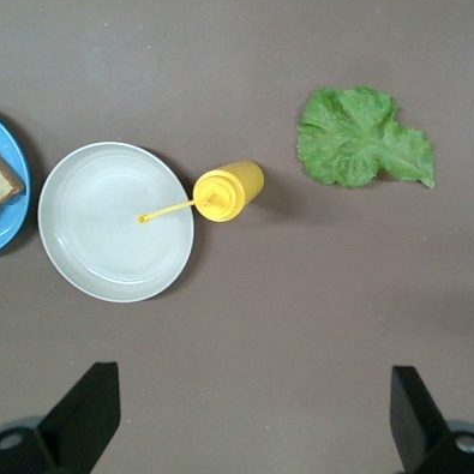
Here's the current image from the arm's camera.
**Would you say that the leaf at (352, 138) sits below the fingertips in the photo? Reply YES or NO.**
NO.

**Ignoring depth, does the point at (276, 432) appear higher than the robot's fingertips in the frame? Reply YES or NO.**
NO.

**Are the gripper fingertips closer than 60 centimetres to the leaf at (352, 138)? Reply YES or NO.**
YES.

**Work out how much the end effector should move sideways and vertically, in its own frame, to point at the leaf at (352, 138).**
Right by 8.4 centimetres, up by 9.4 centimetres.

